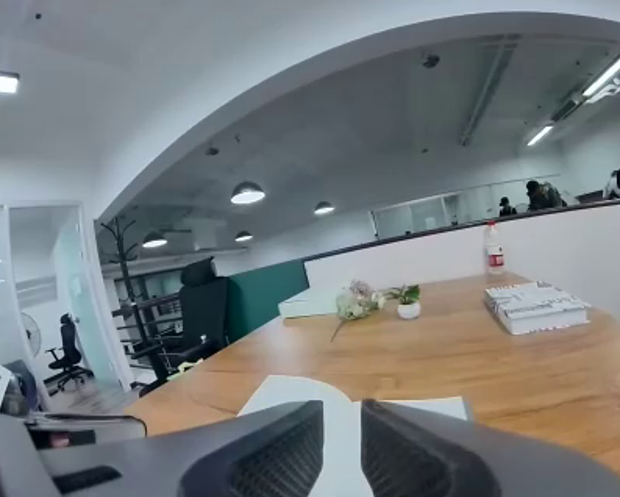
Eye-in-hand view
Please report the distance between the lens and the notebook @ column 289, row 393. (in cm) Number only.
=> 27.8
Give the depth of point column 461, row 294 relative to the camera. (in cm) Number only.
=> 64.9
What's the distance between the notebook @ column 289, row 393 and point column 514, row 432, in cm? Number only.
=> 27.1
